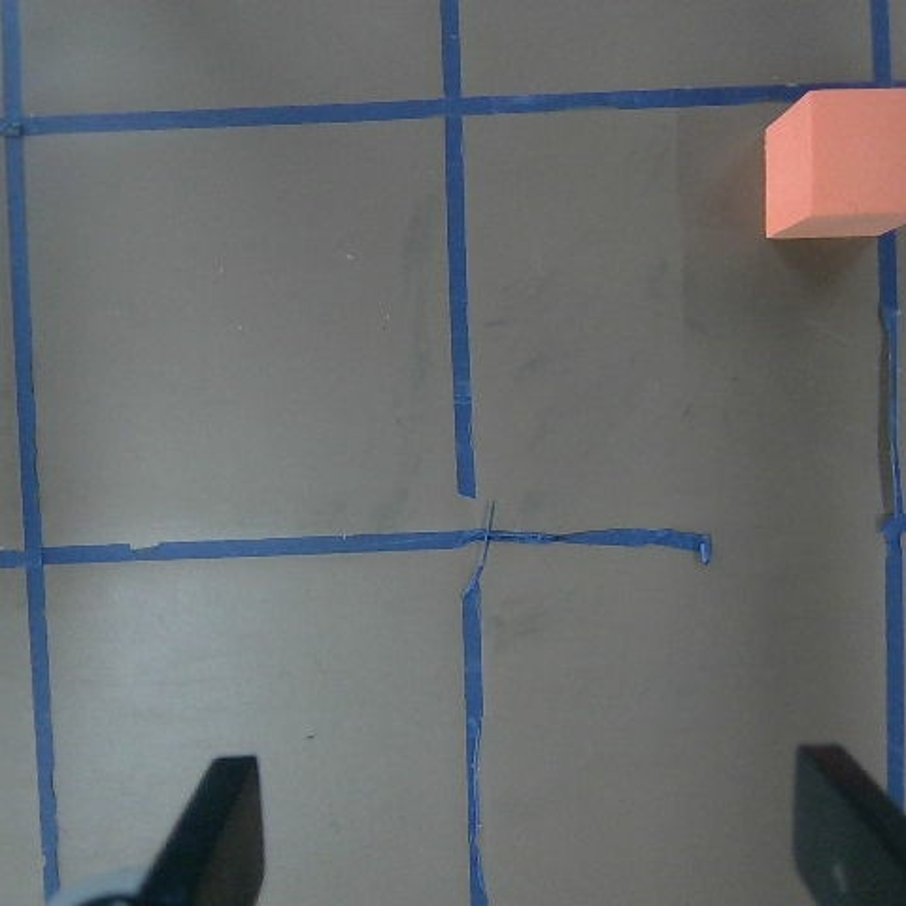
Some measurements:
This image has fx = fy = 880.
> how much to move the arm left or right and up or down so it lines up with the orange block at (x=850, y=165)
right 176 mm, up 171 mm
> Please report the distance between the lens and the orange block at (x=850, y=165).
425 mm
